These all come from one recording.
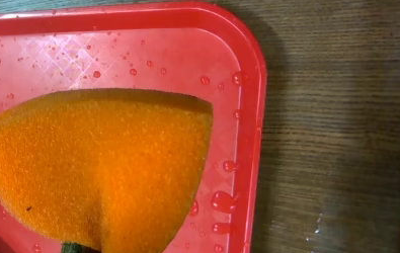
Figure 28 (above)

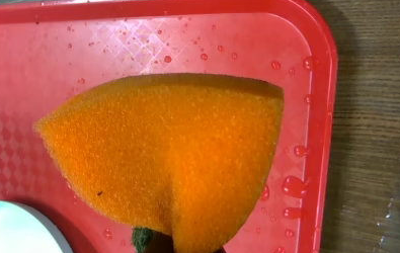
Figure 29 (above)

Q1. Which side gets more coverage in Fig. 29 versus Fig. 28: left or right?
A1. Left.

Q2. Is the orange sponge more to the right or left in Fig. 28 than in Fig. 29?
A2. Left.

